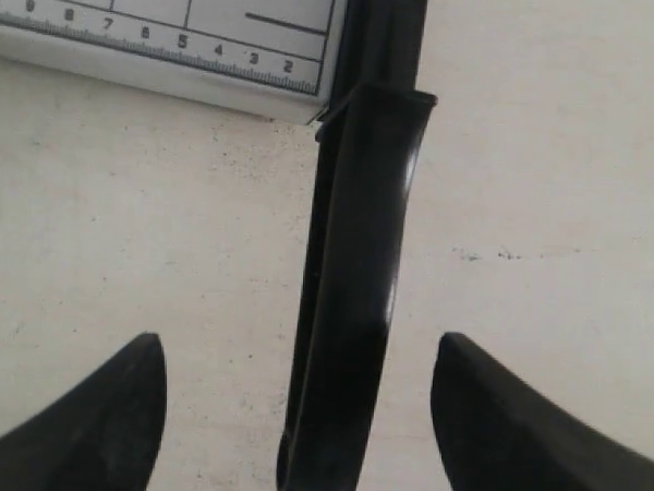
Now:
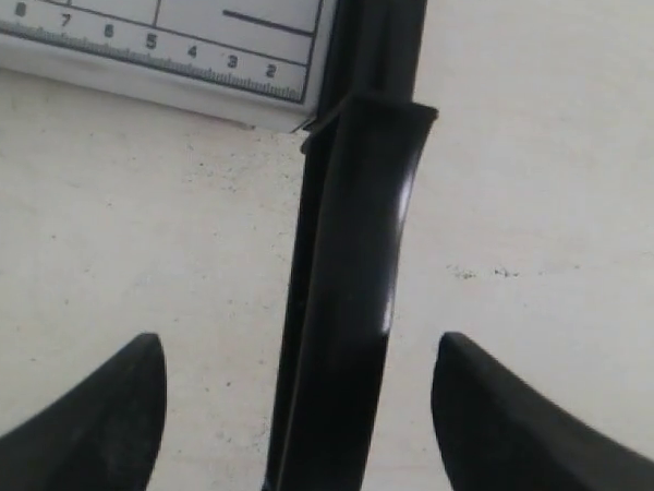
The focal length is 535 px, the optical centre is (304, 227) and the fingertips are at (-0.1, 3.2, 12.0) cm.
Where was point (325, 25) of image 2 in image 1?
[337, 24]
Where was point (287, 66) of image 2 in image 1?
[302, 61]
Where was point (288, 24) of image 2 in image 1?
[303, 24]
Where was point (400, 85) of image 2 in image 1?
[403, 75]
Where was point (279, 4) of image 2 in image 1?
[296, 6]
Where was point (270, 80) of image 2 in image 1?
[288, 74]
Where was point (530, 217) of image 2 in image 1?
[532, 203]
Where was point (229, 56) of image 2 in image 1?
[251, 53]
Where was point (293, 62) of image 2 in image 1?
[308, 58]
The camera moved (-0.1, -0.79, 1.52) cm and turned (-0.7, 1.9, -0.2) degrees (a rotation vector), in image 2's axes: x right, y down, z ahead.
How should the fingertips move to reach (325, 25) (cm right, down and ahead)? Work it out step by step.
Same point in image 1: (337, 24)
Lens distortion: small
Corrected for the turn = (337, 24) rotated by (0.7, -1.9, 0.2) degrees = (320, 17)
Shift in y = 17 − 25 = -8 px, too small to triangulate
Depth ≈ 14.4 cm
Right of the camera = (x − centre x) × depth / focal length = (325 − 304) × 14.4 / 535 = 0.6 cm
Down from the camera = (y − centre y) × depth / focal length = (25 − 227) × 14.4 / 535 = -5.4 cm
Offset = (right, down, depth) − fingertips = (0.6, -5.4, 14.4) − (-0.1, 3.2, 12.0) = (0.7, -8.6, 2.4) cm
Between the fingers? no
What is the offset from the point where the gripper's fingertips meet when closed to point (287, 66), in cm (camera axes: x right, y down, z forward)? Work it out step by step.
Same point in image 1: (302, 61)
Lens distortion: small
Corrected for the turn = (302, 61) rotated by (0.7, -1.9, 0.2) degrees = (285, 54)
Shift in y = 54 − 66 = -12 px
Pixels from centre = 54 − 227 = -173 px
Depth = (focal length × move down − pixels from centre × move ahead) / shift = (535 × (-0.79) − (-173) × 1.52) / (-12) = (-422.65 − (-262.96)) / (-12) = -159.69 / (-12) = 13.3 cm
Right of the camera = (x − centre x) × depth / focal length = (287 − 304) × 13.3 / 535 = -0.4 cm
Down from the camera = (y − centre y) × depth / focal length = (66 − 227) × 13.3 / 535 = -4.0 cm
Offset = (right, down, depth) − fingertips = (-0.4, -4.0, 13.3) − (-0.1, 3.2, 12.0) = (-0.3, -7.2, 1.3) cm
Between the fingers? no
